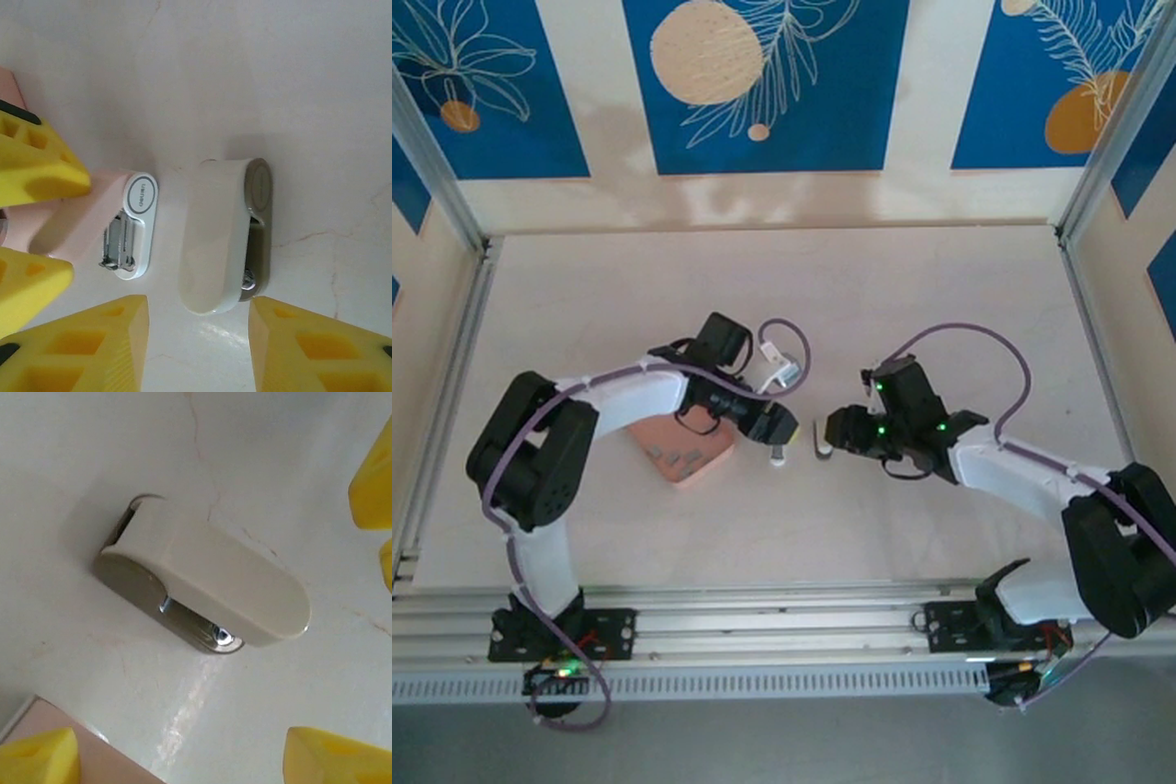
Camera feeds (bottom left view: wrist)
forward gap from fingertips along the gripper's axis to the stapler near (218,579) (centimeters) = 5
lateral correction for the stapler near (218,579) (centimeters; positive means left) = -1
